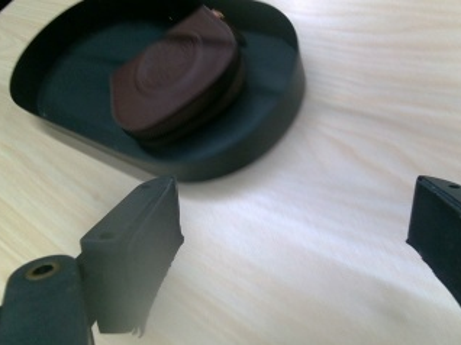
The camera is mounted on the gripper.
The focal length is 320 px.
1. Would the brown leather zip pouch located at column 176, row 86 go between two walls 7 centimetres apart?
No
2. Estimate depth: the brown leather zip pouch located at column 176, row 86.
Close to 0.221 metres.
